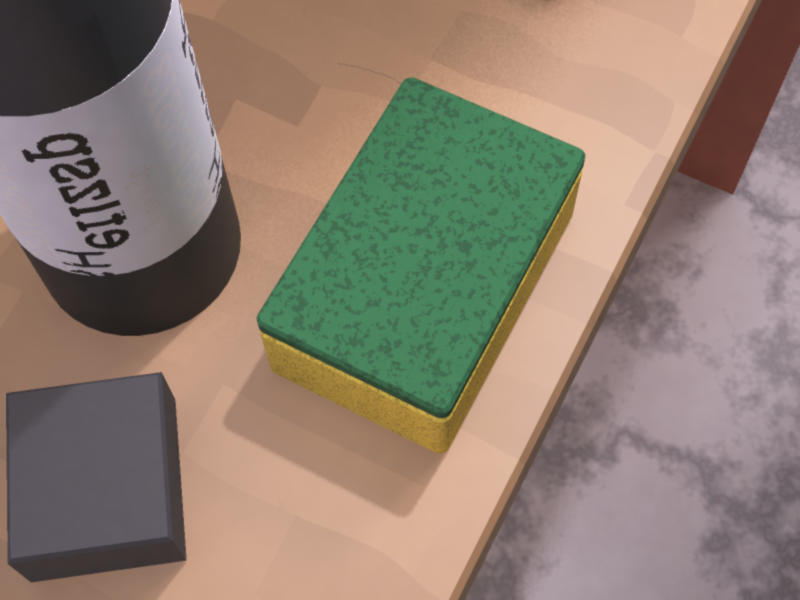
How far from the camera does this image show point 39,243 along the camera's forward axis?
322 mm

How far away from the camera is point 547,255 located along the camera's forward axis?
0.367 m

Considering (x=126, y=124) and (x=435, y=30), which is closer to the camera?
(x=126, y=124)

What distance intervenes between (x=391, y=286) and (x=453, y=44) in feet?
0.362

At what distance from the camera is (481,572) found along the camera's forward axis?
1211mm

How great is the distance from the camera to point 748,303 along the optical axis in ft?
4.343

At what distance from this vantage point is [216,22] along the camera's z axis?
41.5cm

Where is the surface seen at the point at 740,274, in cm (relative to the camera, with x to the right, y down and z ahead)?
(35.6, -2.7, 133.8)

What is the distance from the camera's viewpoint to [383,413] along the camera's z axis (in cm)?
34.4

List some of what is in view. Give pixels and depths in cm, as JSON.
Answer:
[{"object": "sponge", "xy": [421, 263], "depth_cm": 33.8}]

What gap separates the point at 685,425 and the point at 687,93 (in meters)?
0.909

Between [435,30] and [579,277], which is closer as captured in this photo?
[579,277]

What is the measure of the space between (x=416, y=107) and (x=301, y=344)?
0.254ft

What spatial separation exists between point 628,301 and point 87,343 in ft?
3.323

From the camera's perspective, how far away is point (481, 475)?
0.350 metres

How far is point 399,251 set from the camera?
33.9 cm

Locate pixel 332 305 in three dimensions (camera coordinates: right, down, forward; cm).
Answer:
(-1.8, 0.1, 33.3)

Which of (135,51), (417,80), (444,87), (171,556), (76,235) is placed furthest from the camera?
(444,87)
